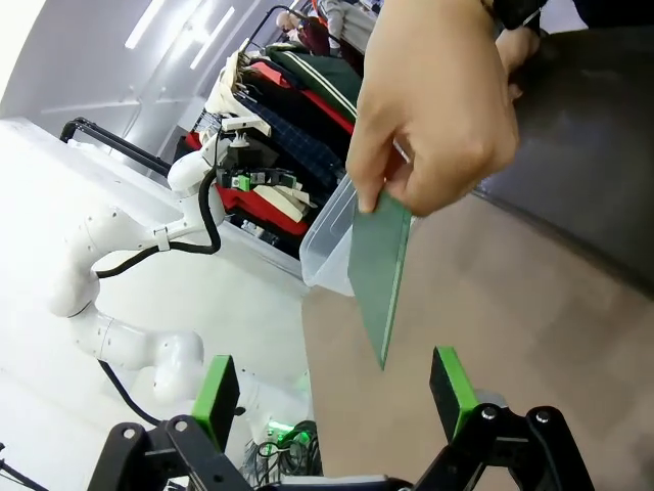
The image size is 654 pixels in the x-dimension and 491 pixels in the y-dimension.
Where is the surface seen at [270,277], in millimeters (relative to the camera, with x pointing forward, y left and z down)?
(1978, 311, 126)

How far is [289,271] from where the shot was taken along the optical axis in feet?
7.127

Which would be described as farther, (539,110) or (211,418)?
(539,110)

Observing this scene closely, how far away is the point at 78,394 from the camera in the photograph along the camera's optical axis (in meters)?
2.087

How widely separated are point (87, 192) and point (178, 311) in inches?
31.45

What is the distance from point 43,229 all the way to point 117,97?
1.879m

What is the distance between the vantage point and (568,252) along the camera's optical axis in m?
0.330

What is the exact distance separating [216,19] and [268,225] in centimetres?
366.0

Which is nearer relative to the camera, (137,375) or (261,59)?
(261,59)

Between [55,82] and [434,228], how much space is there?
2513 mm

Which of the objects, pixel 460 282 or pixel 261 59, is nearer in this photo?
pixel 460 282

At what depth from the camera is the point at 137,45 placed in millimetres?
2592

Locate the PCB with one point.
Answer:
(380, 268)

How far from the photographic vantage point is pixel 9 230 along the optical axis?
1.585 meters

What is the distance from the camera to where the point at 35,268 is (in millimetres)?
1696

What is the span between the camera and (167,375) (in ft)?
2.436

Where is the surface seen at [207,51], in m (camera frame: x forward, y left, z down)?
(4.735, 1.786, -3.021)

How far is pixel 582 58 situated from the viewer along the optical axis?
325 millimetres
